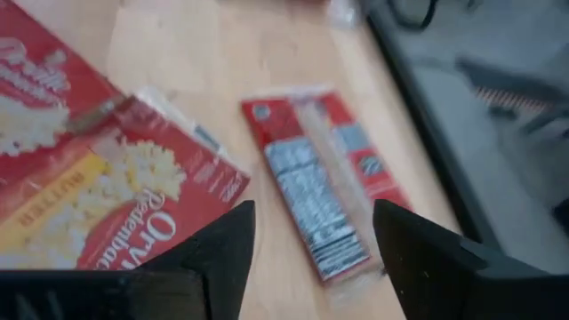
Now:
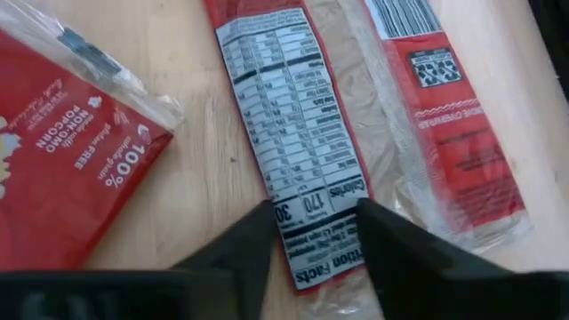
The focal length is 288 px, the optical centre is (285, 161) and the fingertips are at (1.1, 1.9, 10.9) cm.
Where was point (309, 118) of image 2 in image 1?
[318, 192]
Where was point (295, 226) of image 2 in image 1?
[318, 246]
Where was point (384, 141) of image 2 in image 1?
[354, 202]
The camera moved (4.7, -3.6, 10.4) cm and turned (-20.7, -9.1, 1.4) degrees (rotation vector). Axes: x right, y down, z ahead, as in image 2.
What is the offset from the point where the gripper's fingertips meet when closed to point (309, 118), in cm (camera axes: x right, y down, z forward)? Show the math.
In image 1: (318, 192)
Lens distortion: small
Without the rotation = (318, 192) rotated by (20.7, 9.1, -1.4) degrees = (367, 84)
Disparity in x = 367 - 309 = 58 px
Pixels from centre = 367 - 285 = 82 px
Depth = (focal length * move right - pixels from centre * move ahead) / disparity = (288 * 4.7 - 82 * 10.4) / 58 = (1353.6 - 852.8) / 58 = 500.8 / 58 = 8.6 cm
Right of the camera = (x - centre x) * depth / focal length = (309 - 285) * 8.6 / 288 = 0.7 cm
Down from the camera = (y - centre y) * depth / focal length = (118 - 161) * 8.6 / 288 = -1.3 cm
Offset = (right, down, depth) - fingertips = (0.7, -1.3, 8.6) - (1.1, 1.9, 10.9) = (-0.4, -3.2, -2.3) cm
Would closing now pinch that exact spot? no
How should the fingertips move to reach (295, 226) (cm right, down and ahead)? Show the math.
In image 1: (318, 246)
Lens distortion: small
Without the rotation = (318, 246) rotated by (20.7, 9.1, -1.4) degrees = (365, 139)
Disparity in y = 139 - 226 = -87 px
Pixels from centre = 139 - 161 = -22 px
Depth = (focal length * move down - pixels from centre * move ahead) / disparity = (288 * (-3.6) - (-22) * 10.4) / (-87) = (-1036.8 - (-228.8)) / (-87) = -808 / (-87) = 9.3 cm
Right of the camera = (x - centre x) * depth / focal length = (295 - 285) * 9.3 / 288 = 0.3 cm
Down from the camera = (y - centre y) * depth / focal length = (226 - 161) * 9.3 / 288 = 2.1 cm
Offset = (right, down, depth) - fingertips = (0.3, 2.1, 9.3) - (1.1, 1.9, 10.9) = (-0.8, 0.2, -1.6) cm
Would closing now pinch that exact spot? yes
